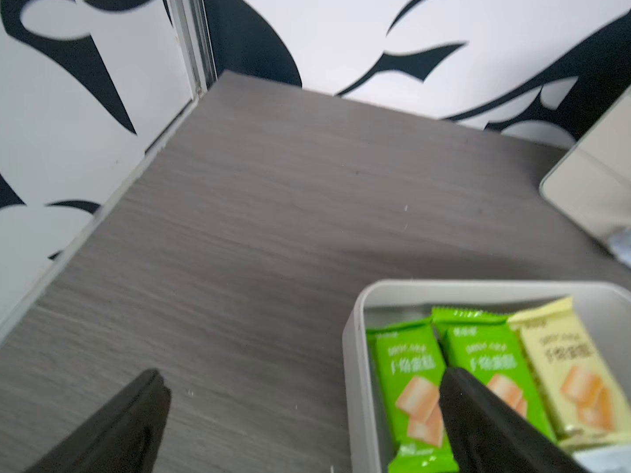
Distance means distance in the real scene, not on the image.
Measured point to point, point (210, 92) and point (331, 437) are 41 centimetres apart.
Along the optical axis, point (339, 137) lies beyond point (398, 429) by 20 centimetres.
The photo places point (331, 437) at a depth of 19 centimetres.
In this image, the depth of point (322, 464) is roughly 19 centimetres.
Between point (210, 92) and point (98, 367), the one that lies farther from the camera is point (210, 92).
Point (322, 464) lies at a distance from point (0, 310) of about 31 centimetres.
